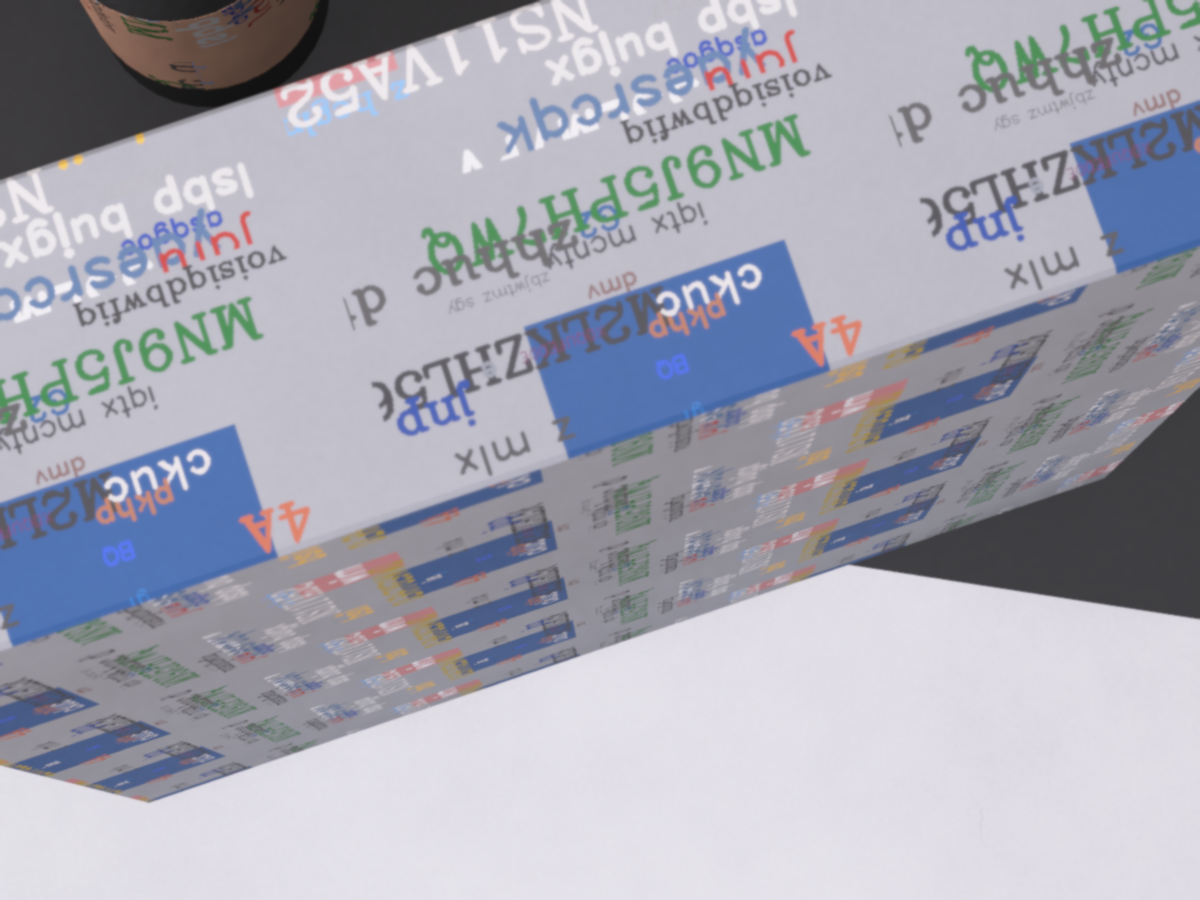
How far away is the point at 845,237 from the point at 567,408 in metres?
0.040

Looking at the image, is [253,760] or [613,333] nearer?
[613,333]

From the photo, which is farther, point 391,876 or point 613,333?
point 391,876

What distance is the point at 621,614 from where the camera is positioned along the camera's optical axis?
1.937 feet

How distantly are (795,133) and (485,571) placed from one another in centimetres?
10.2

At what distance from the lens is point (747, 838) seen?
2.108ft

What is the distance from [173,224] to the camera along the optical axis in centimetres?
38.6

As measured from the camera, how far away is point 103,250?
385 millimetres

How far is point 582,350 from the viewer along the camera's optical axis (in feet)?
1.256

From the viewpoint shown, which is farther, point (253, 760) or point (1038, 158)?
point (253, 760)

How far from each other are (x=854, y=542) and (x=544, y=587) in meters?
0.117

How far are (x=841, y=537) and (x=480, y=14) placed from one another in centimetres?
15.4

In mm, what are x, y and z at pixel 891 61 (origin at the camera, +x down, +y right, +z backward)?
(-48, 36, -388)

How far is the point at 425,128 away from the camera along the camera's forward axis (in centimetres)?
38.7

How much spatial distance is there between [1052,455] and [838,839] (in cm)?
11.2

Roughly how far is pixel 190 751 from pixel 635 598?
3.38 inches

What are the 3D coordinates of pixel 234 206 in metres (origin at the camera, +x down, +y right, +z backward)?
(-0.030, -0.045, -0.386)

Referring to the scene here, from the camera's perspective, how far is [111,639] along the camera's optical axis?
40.0 centimetres

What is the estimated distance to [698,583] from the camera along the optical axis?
58.2 cm

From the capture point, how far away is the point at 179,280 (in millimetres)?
385

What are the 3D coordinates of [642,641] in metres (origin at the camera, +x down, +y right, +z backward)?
(0.040, 0.009, -0.649)
